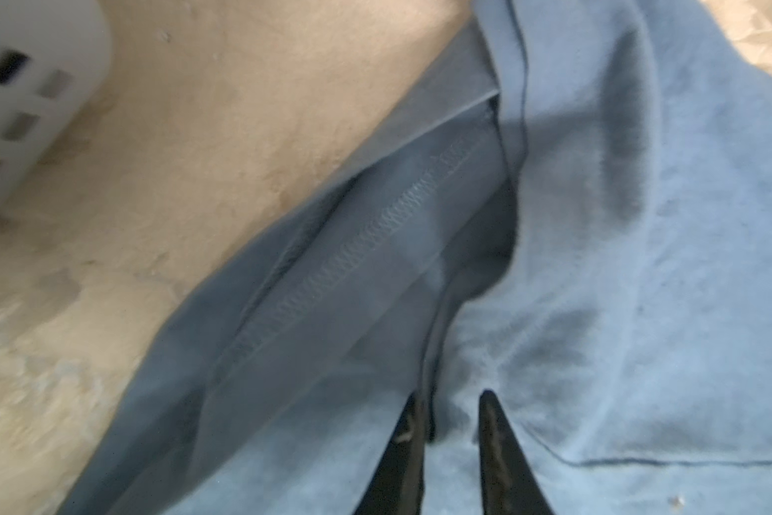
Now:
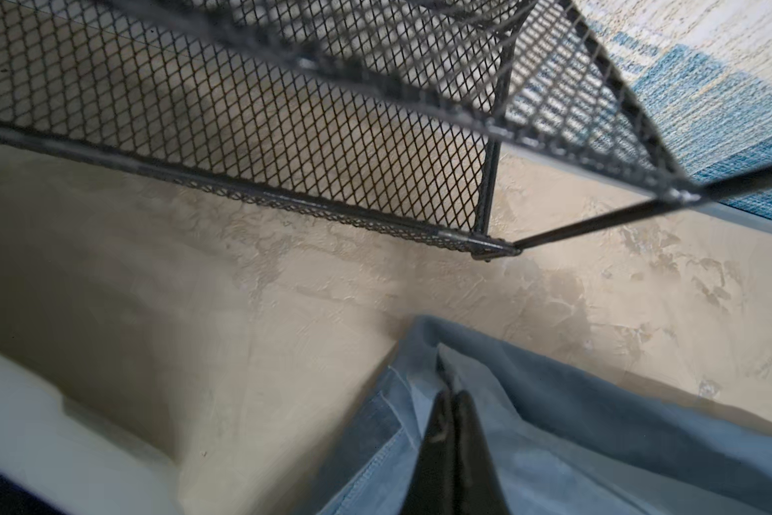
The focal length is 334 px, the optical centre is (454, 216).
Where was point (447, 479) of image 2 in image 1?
on the gripper
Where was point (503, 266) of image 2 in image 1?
out of view
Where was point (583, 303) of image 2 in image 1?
out of view
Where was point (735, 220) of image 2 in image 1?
out of view
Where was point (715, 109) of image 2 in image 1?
out of view
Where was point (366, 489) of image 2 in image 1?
moved
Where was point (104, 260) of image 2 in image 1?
out of view
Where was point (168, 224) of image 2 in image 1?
out of view
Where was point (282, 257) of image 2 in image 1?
out of view
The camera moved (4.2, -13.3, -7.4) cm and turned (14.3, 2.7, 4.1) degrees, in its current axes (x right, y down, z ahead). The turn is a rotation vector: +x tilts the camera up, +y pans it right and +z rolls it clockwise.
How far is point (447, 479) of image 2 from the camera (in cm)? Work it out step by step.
Match in image 1: it moves with the camera, so can't triangulate
Estimated depth ≈ 6.3 cm
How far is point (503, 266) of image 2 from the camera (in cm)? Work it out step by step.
Match in image 1: out of view, so can't triangulate
Estimated depth ≈ 24.3 cm
